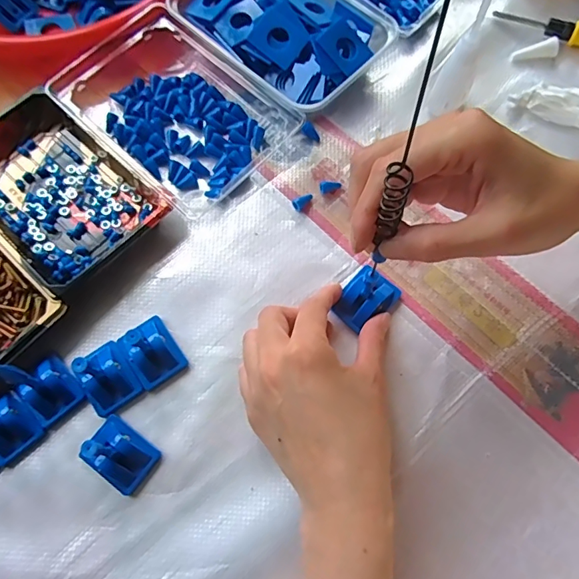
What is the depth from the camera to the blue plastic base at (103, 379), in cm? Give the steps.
Edges: (90, 353), (123, 406)
Physical size parallel to the image plane ≈ 4.2 cm
Size in pixels = √((123 − 90)² + (406 − 353)²) = 62 px
Focal length ≈ 470 px
Depth = focal length × physical size / size in pixels = 470 × 4.2 / 62 = 31.8 cm
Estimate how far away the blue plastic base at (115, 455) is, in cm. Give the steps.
Edges: (95, 433), (147, 478)
Physical size parallel to the image plane ≈ 4.4 cm
Size in pixels = √((147 − 95)² + (478 − 433)²) = 69 px
Depth = focal length × physical size / size in pixels = 470 × 4.4 / 69 = 30.0 cm
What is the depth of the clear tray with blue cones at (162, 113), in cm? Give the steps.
Edges: (111, 36), (277, 165)
Physical size parallel to the image plane ≈ 16.6 cm
Size in pixels = √((277 − 111)² + (165 − 36)²) = 210 px
Depth = focal length × physical size / size in pixels = 470 × 16.6 / 210 = 37.2 cm
